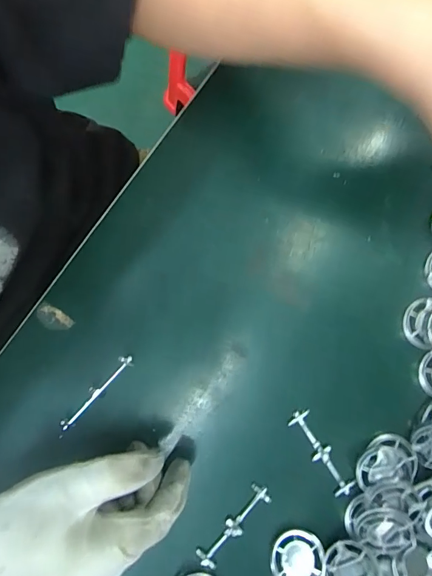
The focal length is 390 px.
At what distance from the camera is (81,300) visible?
0.316 m

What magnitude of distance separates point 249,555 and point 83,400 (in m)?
0.173

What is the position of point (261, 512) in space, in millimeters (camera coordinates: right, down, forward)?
(35, 172, 298)

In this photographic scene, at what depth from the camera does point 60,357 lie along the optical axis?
30.6cm

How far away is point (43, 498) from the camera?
0.233 metres

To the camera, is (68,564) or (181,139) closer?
(68,564)

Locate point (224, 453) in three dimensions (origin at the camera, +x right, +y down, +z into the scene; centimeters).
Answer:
(0.7, 13.6, 31.8)

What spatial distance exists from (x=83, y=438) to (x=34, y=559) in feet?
0.299

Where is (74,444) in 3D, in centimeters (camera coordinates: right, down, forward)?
(-10.9, 12.1, 30.0)

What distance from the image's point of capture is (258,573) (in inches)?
11.57

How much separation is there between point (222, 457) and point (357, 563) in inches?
4.71

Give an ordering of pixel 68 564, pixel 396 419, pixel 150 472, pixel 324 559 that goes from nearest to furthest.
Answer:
pixel 68 564 < pixel 150 472 < pixel 324 559 < pixel 396 419

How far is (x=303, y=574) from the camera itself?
27.9cm

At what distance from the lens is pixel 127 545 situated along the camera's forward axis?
22.8 centimetres

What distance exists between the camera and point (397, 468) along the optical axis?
0.290m

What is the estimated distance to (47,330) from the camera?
0.310 metres

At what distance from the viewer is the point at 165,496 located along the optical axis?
25.3 cm

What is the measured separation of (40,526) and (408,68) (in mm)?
332

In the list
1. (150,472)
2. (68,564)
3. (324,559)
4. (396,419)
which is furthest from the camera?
(396,419)

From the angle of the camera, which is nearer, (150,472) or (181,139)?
(150,472)

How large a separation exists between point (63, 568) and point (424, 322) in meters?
0.298

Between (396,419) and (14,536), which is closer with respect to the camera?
(14,536)
